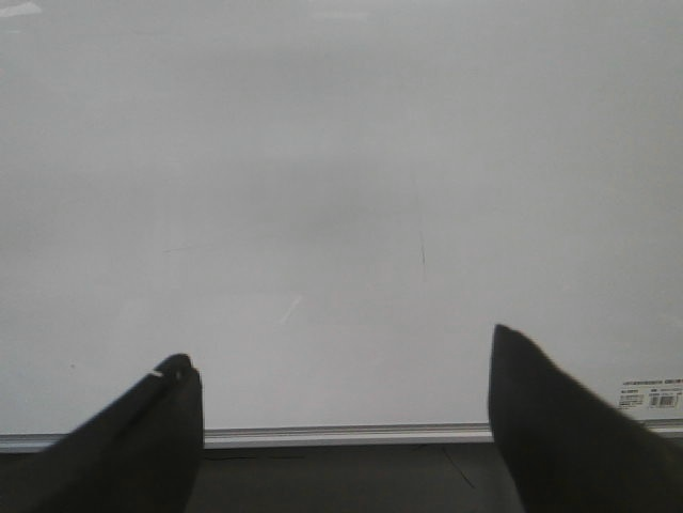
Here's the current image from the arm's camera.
- end effector to the small printed label at (650,392) axial: 24 centimetres
- side shift to align with the small printed label at (650,392): right: 23 centimetres
- tool tip to the board at (321,161): 24 centimetres
- the small printed label at (650,392) vertical alignment error from the gripper's centerline, hand camera: down: 18 centimetres
